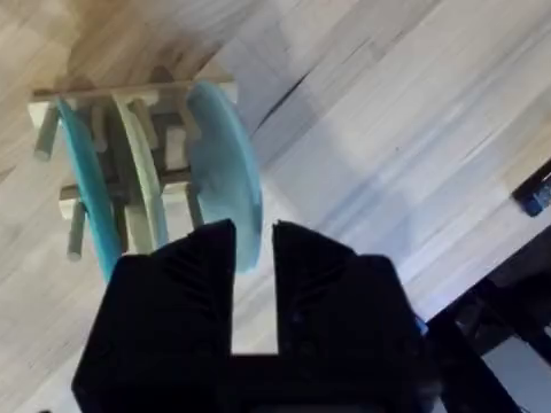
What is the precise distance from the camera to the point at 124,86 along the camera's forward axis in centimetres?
26.1

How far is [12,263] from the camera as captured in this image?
30.0 centimetres

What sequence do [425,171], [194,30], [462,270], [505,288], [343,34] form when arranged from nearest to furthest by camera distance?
[194,30]
[343,34]
[425,171]
[462,270]
[505,288]

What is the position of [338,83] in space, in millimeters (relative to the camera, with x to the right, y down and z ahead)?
(45, -90, 309)

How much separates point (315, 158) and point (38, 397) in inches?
13.14

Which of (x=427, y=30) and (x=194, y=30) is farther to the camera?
(x=427, y=30)

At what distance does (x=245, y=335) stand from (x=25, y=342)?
197 millimetres

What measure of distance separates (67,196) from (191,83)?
0.369 ft

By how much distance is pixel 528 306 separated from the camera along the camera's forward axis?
2272mm

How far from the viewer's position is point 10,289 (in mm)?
311

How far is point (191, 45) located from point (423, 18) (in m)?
0.17

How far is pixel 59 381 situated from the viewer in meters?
0.38

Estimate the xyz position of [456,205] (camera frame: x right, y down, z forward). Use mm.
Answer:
(176, -1, 421)

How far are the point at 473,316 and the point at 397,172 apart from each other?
7.181 ft

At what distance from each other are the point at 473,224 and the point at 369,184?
0.486ft

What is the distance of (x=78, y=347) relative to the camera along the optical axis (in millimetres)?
363

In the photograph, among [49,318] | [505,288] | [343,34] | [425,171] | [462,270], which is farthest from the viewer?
[505,288]

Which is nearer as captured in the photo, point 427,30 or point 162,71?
point 162,71

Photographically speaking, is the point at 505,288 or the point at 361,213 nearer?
the point at 361,213

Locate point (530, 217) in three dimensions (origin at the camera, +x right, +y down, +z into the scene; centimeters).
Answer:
(26.5, 1.1, 45.3)

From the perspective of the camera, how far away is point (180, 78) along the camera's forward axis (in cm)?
27.0

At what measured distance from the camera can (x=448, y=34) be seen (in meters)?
0.32

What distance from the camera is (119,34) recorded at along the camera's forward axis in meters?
0.24
